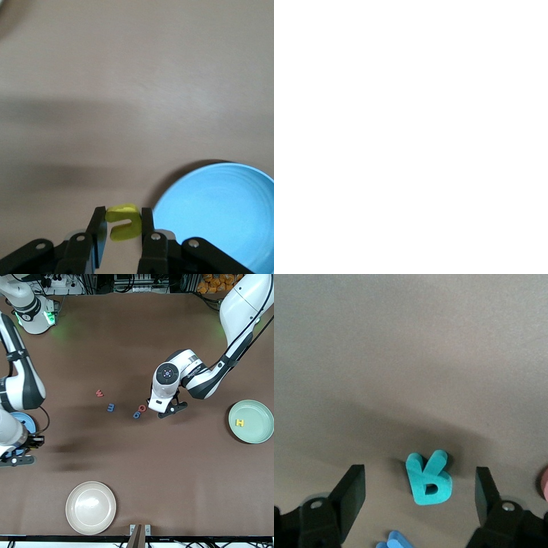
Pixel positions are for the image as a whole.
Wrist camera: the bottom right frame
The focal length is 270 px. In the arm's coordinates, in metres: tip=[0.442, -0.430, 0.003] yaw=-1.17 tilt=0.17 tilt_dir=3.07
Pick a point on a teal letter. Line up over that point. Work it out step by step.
Teal letter: pixel (429, 477)
Spot straight below the gripper: (420, 483)
Offset right in the picture: about 0.005 m
Offset up in the picture: about 0.005 m
Picture right, in the arm's axes = (cos(yaw), sin(yaw)) = (cos(-1.17), sin(-1.17)) = (0.390, -0.921)
Picture up, in the arm's axes = (-sin(yaw), cos(yaw)) = (0.921, 0.390)
Move = offset right * picture right + offset up * picture up = 0.005 * (0.390, -0.921) + 0.005 * (0.921, 0.390) = (0.007, -0.003) m
Goal = tip + move = (0.442, -0.430) + (0.007, -0.003) = (0.449, -0.433) m
Length of the move = sqrt(0.007^2 + (-0.003)^2) = 0.008 m
Already lined up (within 0.02 m)? 0.008 < 0.02, so yes
